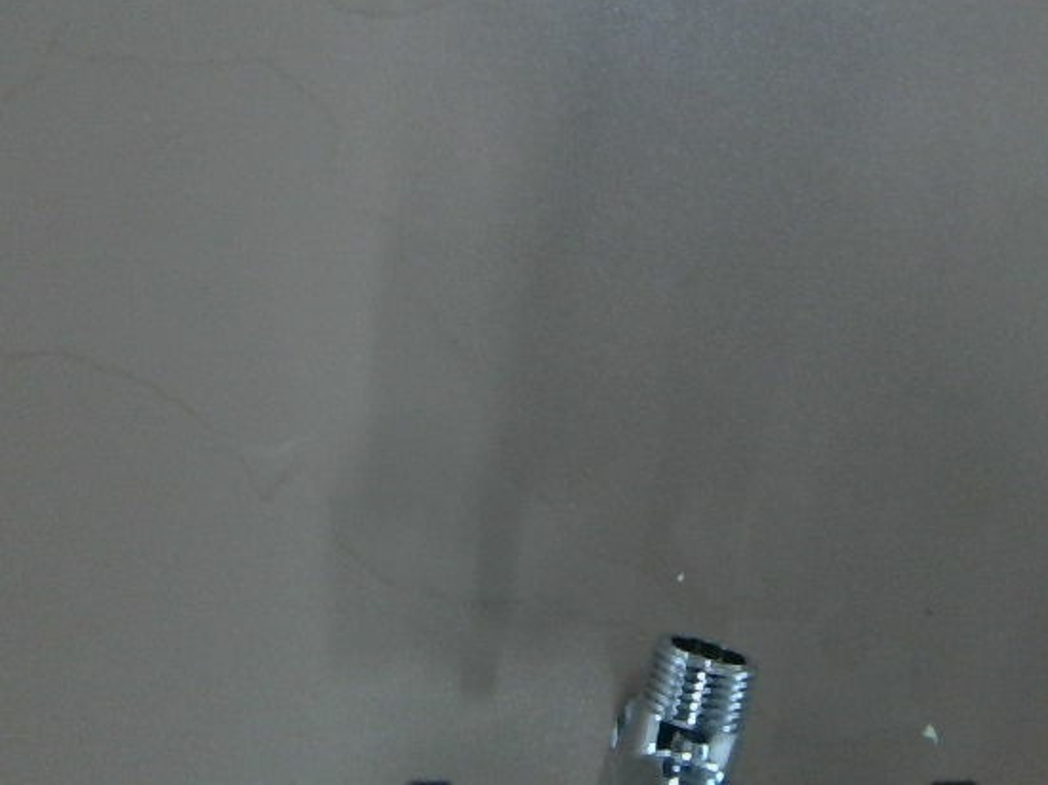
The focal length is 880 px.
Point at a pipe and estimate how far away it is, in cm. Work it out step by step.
Position in the image: (690, 709)
Endpoints: (632, 697), (740, 728)
Size in pixels = √((740 - 632)² + (728 - 697)²) = 112 px
Real size ≈ 2.2 cm
Depth = focal length · real size / size in pixels = 880 · 2.2 / 112 = 17.3 cm
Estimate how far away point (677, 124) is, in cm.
20.4
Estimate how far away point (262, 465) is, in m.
0.199
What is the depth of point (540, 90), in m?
0.205
